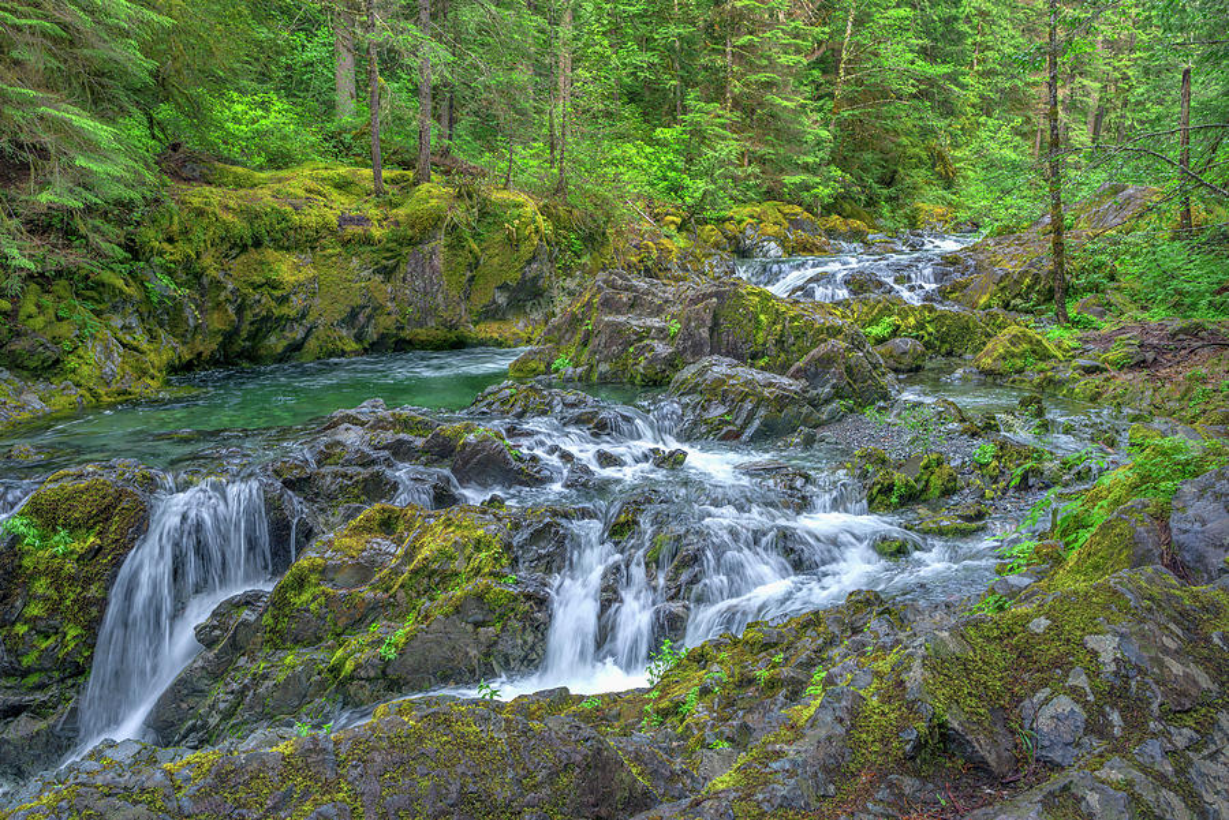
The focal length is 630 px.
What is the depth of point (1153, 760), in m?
1.942
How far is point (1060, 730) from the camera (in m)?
2.102
